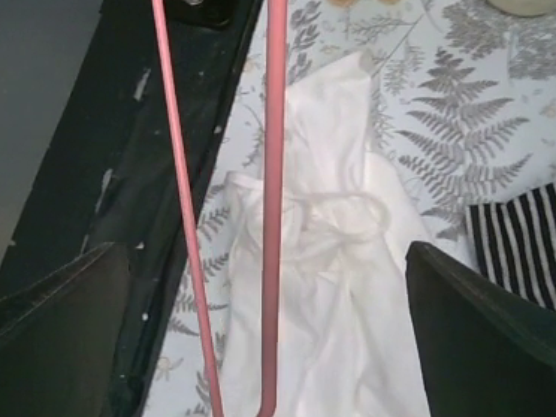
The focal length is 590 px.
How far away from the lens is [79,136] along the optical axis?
45.6 centimetres

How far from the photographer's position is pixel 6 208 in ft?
1.453

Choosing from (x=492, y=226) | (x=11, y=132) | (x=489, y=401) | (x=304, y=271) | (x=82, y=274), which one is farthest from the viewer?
(x=11, y=132)

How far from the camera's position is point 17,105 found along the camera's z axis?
1.529ft

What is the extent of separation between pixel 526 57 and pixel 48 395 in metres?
0.460

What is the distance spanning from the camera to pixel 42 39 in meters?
0.482

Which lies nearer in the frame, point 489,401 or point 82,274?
point 489,401

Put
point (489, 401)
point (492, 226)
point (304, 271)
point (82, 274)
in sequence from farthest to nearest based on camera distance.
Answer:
1. point (492, 226)
2. point (304, 271)
3. point (82, 274)
4. point (489, 401)

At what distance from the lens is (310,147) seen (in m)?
0.428

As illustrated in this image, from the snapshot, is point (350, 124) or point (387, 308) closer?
point (387, 308)

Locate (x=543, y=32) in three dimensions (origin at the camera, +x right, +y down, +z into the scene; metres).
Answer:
(0.214, -0.143, 0.468)

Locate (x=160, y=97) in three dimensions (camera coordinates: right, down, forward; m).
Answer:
(-0.094, -0.088, 0.464)

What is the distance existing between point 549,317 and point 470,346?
0.047ft

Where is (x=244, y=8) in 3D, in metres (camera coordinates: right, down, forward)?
(-0.028, -0.168, 0.485)

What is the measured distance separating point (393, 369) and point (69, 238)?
249 mm

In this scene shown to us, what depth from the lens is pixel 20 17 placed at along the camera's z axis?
48.8 centimetres

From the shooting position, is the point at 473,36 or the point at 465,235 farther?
the point at 473,36

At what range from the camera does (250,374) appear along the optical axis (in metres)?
0.386

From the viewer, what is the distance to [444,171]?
0.440m

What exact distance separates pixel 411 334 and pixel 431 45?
230mm

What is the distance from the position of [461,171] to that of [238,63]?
0.639 ft

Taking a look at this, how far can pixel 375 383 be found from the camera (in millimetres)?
386

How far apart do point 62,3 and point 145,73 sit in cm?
10.4
